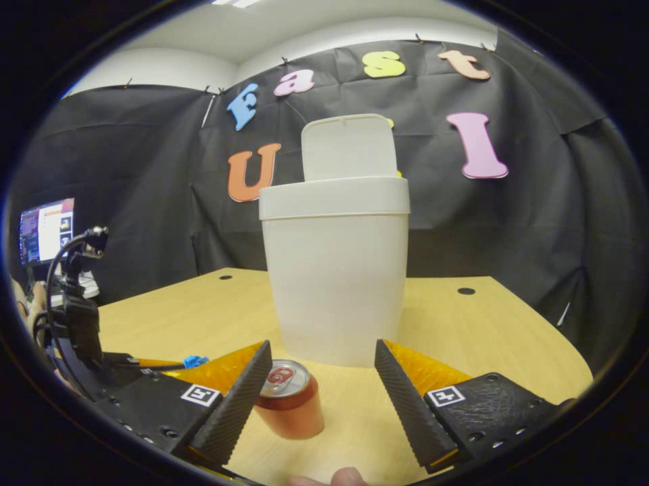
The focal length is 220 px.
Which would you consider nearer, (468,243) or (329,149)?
(329,149)

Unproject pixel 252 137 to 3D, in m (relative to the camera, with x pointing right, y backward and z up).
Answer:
(-0.350, -0.884, 0.588)

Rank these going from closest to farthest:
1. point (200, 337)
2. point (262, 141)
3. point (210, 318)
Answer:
point (200, 337)
point (210, 318)
point (262, 141)

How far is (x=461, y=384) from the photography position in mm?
59

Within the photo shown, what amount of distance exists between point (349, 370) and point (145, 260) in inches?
42.07

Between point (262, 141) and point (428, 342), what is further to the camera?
point (262, 141)

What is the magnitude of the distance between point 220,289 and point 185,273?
1.620ft

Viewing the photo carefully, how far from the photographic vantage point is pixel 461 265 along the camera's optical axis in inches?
23.99

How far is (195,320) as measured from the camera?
0.435 metres

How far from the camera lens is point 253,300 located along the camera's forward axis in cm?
58.0

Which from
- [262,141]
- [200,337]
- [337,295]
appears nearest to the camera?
[337,295]

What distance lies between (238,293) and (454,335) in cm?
60.7

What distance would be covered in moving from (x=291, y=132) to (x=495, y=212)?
0.861 metres

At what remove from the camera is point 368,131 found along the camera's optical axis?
37.8cm

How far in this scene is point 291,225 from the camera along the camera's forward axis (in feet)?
0.875

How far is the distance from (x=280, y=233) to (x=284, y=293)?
96mm

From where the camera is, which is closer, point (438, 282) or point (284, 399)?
point (284, 399)

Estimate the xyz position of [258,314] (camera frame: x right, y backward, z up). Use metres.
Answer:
(-0.164, -0.485, -0.201)

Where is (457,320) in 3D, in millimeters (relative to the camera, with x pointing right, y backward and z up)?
(283, -363, -186)

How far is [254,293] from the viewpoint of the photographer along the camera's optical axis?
638 mm

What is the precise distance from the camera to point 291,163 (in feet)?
2.671

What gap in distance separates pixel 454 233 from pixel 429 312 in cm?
32.7

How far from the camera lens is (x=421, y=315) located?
0.422 metres
